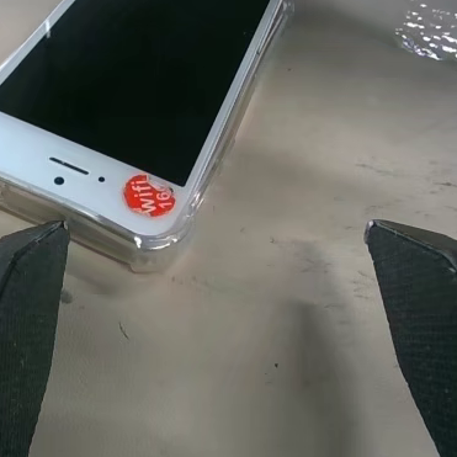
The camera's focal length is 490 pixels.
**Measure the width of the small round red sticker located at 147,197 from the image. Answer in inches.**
0.5 inches

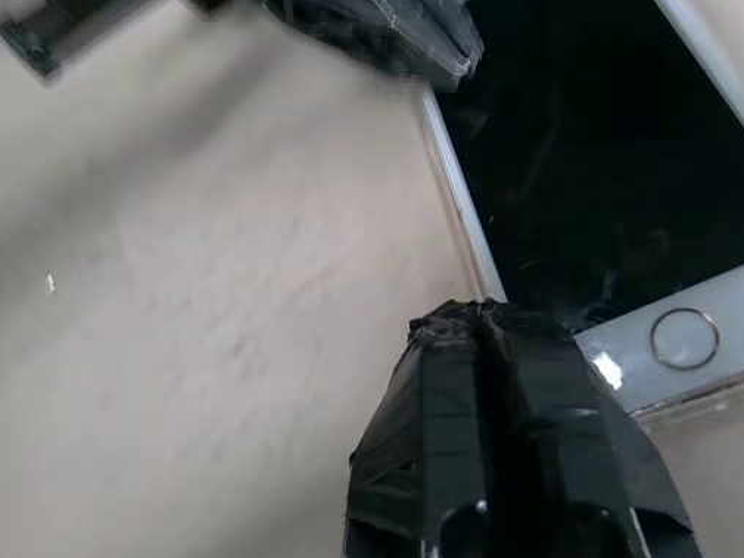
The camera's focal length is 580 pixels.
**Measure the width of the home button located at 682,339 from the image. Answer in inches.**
0.4 inches

